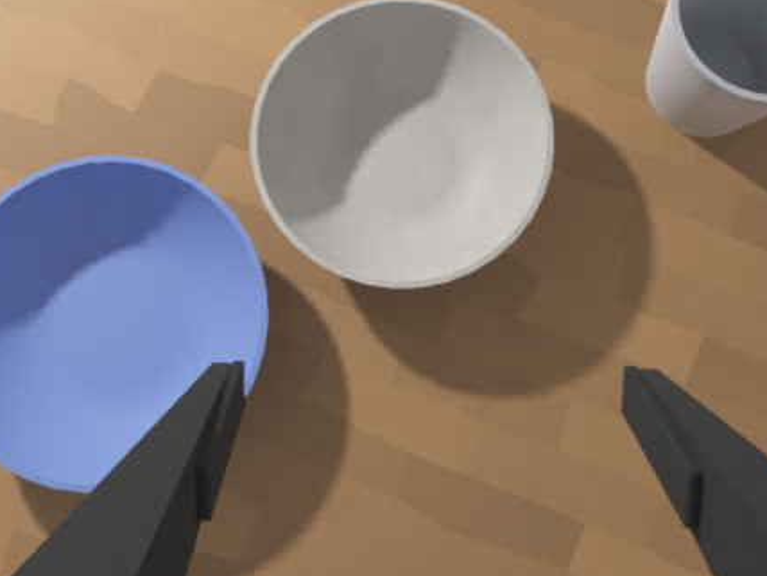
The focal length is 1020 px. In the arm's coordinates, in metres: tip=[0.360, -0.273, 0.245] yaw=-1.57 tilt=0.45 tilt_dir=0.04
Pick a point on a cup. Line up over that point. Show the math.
Cup: at (753, 27)
Spot straight below the gripper: (405, 413)
Gap right in the picture ~ 0.165 m
Gap up in the picture ~ 0.184 m
Picture right, in the arm's axes = (cos(yaw), sin(yaw)) = (cos(-1.57), sin(-1.57)) = (0.001, -1.000)
Picture up, in the arm's axes = (-sin(yaw), cos(yaw)) = (1.000, 0.001)
Move = gap right * picture right + gap up * picture up = 0.165 * (0.001, -1.000) + 0.184 * (1.000, 0.001) = (0.184, -0.165) m
Goal = tip + move = (0.360, -0.273) + (0.184, -0.165) = (0.544, -0.438) m
Distance to move = sqrt(0.184**2 + (-0.165)**2) = 0.247 m
Lined up already (within 0.02 m)? 0.247 >= 0.02, so no
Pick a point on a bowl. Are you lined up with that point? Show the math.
Bowl: at (402, 142)
Spot straight below the gripper: (405, 413)
Gap right in the picture ~ -0.003 m
Gap up in the picture ~ 0.130 m
Picture right, in the arm's axes = (cos(yaw), sin(yaw)) = (cos(-1.57), sin(-1.57)) = (0.001, -1.000)
Picture up, in the arm's axes = (-sin(yaw), cos(yaw)) = (1.000, 0.001)
Move = gap right * picture right + gap up * picture up = -0.003 * (0.001, -1.000) + 0.130 * (1.000, 0.001) = (0.130, 0.003) m
Goal = tip + move = (0.360, -0.273) + (0.130, 0.003) = (0.490, -0.270) m
Distance to move = sqrt(0.130**2 + 0.003**2) = 0.130 m
Lined up (within 0.02 m)? 0.130 >= 0.02, so no
